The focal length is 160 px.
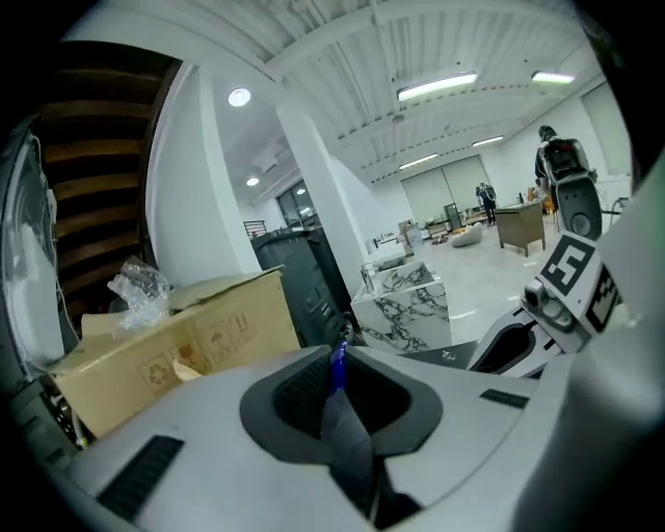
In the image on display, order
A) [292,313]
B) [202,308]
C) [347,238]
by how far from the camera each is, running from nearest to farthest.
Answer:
1. [202,308]
2. [292,313]
3. [347,238]

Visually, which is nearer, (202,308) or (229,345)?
(202,308)

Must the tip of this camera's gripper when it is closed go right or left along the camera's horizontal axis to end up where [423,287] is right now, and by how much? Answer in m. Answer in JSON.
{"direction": "right", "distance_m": 0.384}

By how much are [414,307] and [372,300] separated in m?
0.199

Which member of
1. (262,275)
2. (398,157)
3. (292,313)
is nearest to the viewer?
(262,275)

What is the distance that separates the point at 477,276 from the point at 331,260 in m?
2.125

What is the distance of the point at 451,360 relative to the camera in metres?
0.220

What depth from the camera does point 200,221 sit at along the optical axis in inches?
23.81

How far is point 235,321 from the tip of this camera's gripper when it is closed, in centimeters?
27.7

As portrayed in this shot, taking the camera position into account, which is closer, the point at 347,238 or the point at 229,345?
the point at 229,345

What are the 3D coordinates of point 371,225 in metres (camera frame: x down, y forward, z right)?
(-1.414, 5.152, 1.240)

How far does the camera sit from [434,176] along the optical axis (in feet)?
13.701

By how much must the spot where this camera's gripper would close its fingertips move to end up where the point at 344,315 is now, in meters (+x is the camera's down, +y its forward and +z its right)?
(0.365, 1.230, 0.076)

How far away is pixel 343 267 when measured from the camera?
1327 millimetres

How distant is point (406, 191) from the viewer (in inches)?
182.76

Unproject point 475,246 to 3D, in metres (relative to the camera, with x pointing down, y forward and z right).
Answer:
(-0.464, 2.791, 3.115)

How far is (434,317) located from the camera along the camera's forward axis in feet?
2.143

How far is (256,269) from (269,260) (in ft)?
0.837

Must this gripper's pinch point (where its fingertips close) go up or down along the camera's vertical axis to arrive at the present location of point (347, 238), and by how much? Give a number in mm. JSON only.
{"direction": "up", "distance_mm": 289}

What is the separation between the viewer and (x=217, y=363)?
0.225 m

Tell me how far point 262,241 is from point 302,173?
0.787 m

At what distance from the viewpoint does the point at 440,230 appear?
4565 mm

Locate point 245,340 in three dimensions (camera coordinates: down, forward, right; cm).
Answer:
(15.6, 29.3, -19.1)

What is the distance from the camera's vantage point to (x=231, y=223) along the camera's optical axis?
0.567 m

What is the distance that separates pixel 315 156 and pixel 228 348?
4.637 feet

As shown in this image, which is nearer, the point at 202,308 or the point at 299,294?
the point at 202,308

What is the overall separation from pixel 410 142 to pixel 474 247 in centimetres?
290.8
